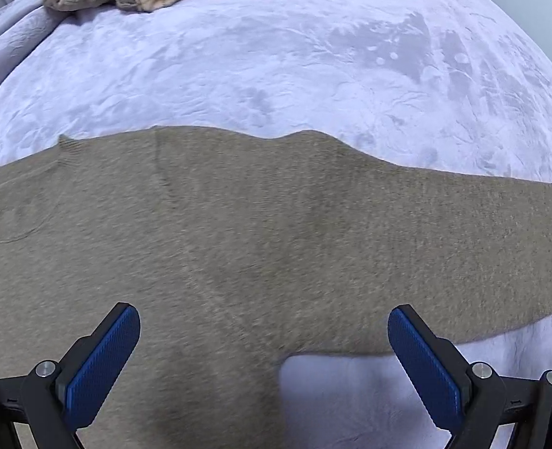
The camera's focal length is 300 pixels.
> The brown knit sweater located at (211, 248) — depth? [millimetres] Answer in JSON.
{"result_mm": 185}
> Let me know the depth of the spot at pixel (42, 315). [millimetres] Answer in JSON.
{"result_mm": 166}
> Say the depth of the lilac bedspread located at (284, 64). [millimetres] Answer in JSON.
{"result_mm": 253}
> So how far away from us is the spot at pixel (154, 389) in this picture? [millimetres] Answer in JSON.
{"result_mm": 153}
> How far is the spot at pixel (115, 40) from where the picture was taken? [millimetres] Answer in JSON.
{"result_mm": 297}
> I'm trying to tell which is farther from the camera, the spot at pixel (394, 292) or the spot at pixel (90, 384). Answer in JSON.
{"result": "spot at pixel (394, 292)"}
> what's the real distance the spot at pixel (115, 40) to the brown knit sweater located at (211, 248)
[millimetres] Answer in JSON.
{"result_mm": 330}
> Range to the spot at pixel (326, 300)? [millimetres] Answer in JSON.
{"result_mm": 180}
